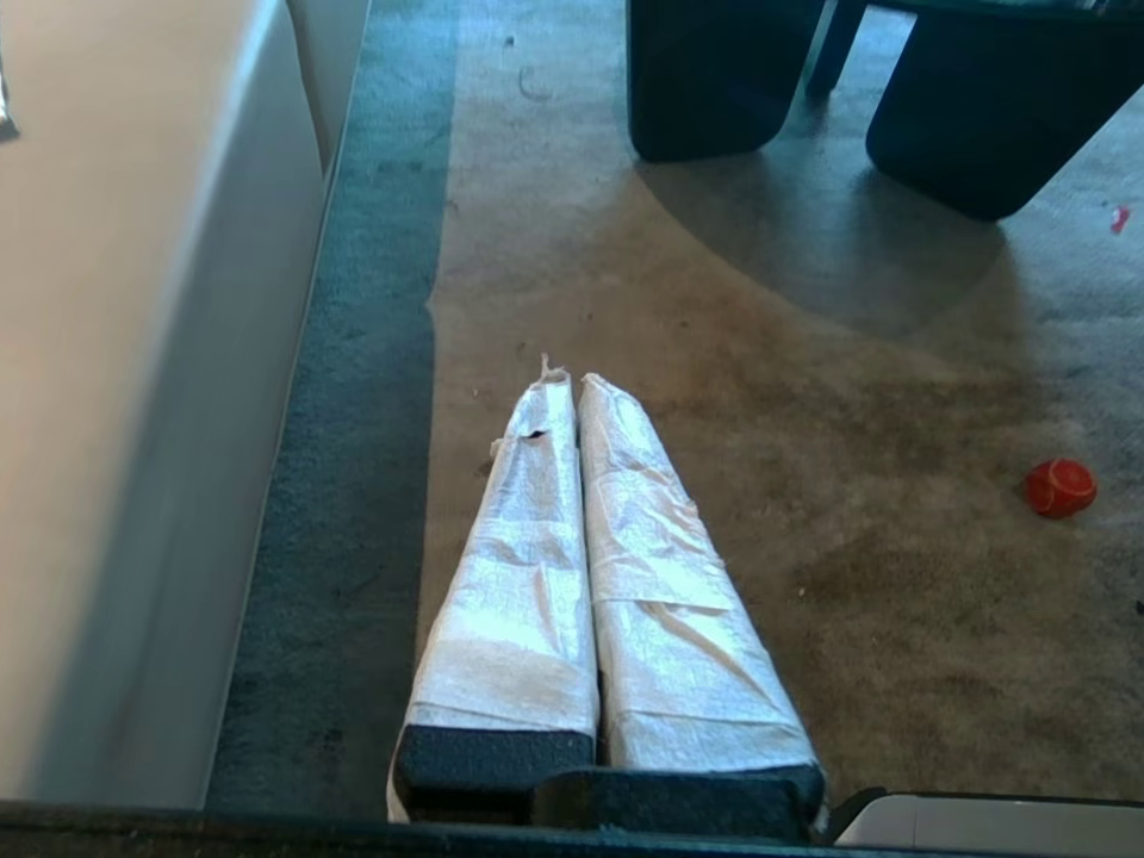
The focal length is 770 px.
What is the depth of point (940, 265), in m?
1.092
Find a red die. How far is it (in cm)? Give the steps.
Pixel: (1059, 487)
Edges: (1046, 462), (1072, 514)
Size in the image = sqrt((1072 - 1046)**2 + (514 - 462)**2) = 58 px
True size ~ 6.3 cm
Depth = focal length * true size / size in the image = 770 * 6.3 / 58 = 83.6 cm
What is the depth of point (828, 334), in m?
1.020
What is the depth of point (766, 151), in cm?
123.8
